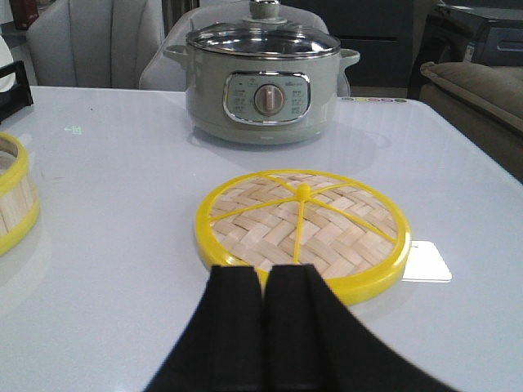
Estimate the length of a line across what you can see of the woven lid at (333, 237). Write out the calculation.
Real span ≈ 21.2 cm
Edge pixels: (202, 203), (406, 256)
Span in the image = √((406 - 202)² + (256 - 203)²) = 211 px
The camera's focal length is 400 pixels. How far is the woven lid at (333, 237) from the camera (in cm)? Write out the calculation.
Distance from the camera = focal length · real span / span in the image = 400 · 21.2 / 211 = 40.2 cm
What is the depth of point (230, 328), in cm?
8.5
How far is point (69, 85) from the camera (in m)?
1.495
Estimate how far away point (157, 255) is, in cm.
39.0
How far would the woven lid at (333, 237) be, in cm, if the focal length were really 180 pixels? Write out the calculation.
Distance from the camera = focal length · real span / span in the image = 180 · 21.2 / 211 = 18.1 cm
